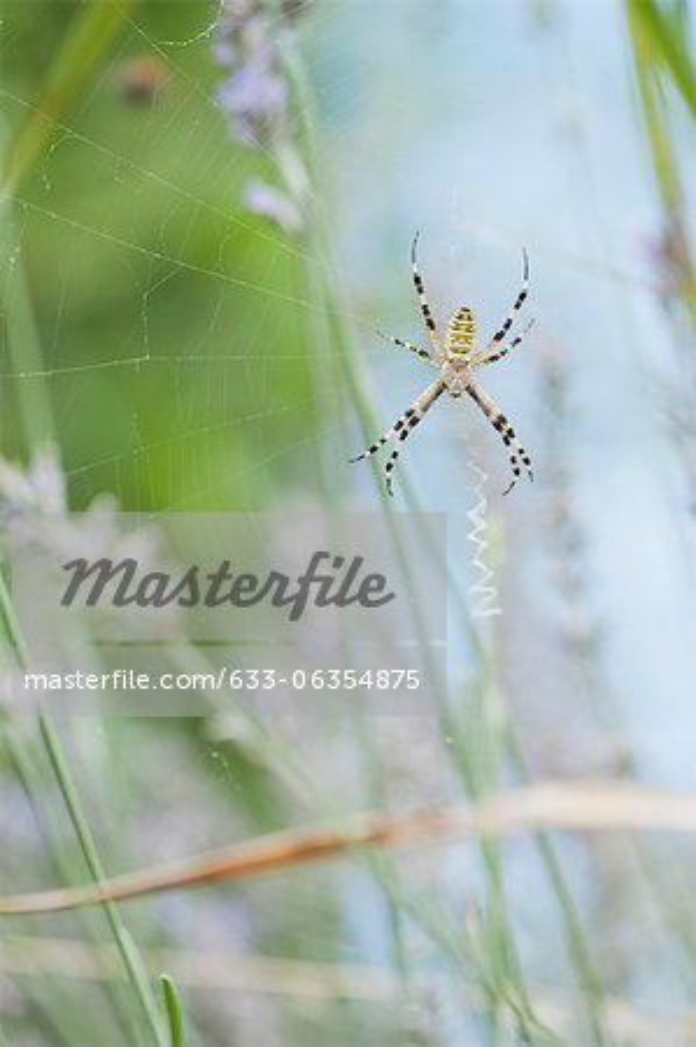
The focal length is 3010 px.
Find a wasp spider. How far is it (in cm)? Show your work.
Pixel: (457, 373)
Opposite edges: (392, 494), (522, 250)
Size in pixels = sqrt((522 - 392)^2 + (494 - 250)^2) = 276 px
Real size: about 3.9 cm
Distance from the camera = focal length * real size / size in pixels = 3010 * 3.9 / 276 = 42.5 cm
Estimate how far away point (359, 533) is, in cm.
47.6
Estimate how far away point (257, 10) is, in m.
0.37
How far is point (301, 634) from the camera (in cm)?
53.3
